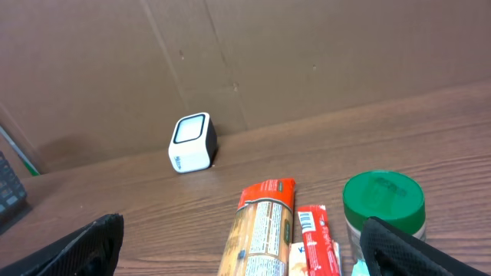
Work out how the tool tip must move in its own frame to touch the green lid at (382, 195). 12.4 centimeters to the right, then 6.8 centimeters down, then 10.9 centimeters forward
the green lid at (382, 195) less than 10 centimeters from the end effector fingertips nope
